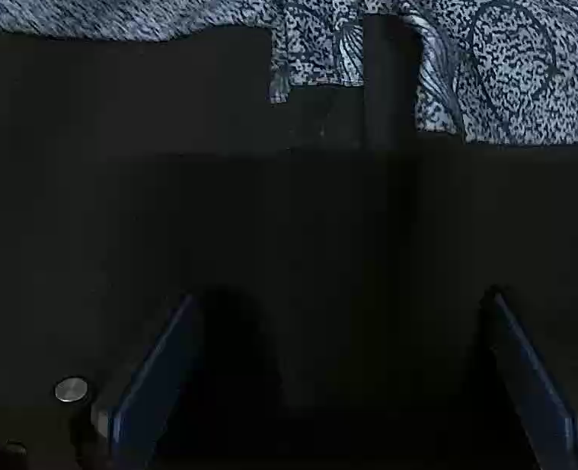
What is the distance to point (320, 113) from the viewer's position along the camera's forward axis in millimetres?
111

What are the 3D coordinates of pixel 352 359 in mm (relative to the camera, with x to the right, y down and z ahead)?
(14, 29, 107)

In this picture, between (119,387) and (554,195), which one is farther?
(554,195)

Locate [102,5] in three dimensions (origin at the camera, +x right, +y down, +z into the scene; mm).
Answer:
(-64, -73, 134)

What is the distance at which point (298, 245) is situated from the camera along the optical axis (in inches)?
4.26

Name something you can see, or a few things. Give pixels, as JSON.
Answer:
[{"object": "blue-grey leaf-print band", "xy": [320, 42]}]

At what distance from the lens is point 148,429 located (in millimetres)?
82

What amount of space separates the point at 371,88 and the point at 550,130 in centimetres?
4.8

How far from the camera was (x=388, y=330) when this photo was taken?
0.346 feet

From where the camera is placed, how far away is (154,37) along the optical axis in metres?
0.13

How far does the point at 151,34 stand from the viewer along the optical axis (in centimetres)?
13.3

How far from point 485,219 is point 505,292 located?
0.73 inches

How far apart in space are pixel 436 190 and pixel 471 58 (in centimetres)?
3.4

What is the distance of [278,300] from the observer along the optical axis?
109mm

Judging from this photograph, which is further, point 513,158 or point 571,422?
point 513,158

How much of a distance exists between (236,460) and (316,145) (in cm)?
8.1

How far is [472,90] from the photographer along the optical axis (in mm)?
103

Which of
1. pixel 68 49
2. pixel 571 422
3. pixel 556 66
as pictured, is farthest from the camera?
pixel 68 49
